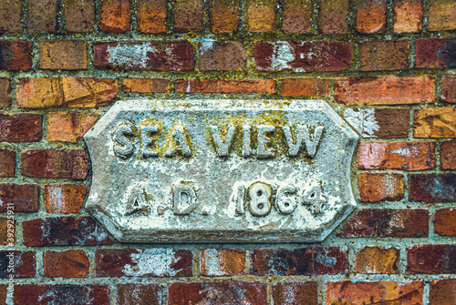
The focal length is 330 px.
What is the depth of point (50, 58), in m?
0.74
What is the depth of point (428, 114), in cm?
74.5
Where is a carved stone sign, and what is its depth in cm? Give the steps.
Pixel: (220, 171)
Opposite edges: (94, 171), (349, 169)
Apparent size = sqrt((349 - 94)^2 + (171 - 169)^2) = 255 px
Actual size ≈ 55.8 cm
Depth = focal length * actual size / apparent size = 330 * 55.8 / 255 = 72.2 cm
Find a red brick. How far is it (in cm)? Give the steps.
Pixel: (65, 92)
Opposite edges: (16, 94), (117, 90)
Apparent size = sqrt((117 - 16)^2 + (94 - 90)^2) = 101 px
Actual size ≈ 22.5 cm
Depth = focal length * actual size / apparent size = 330 * 22.5 / 101 = 73.5 cm
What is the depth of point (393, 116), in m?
0.75
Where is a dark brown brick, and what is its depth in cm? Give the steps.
Pixel: (138, 268)
Opposite edges: (95, 261), (191, 262)
Apparent size = sqrt((191 - 95)^2 + (262 - 261)^2) = 96 px
Actual size ≈ 22.0 cm
Depth = focal length * actual size / apparent size = 330 * 22.0 / 96 = 75.6 cm
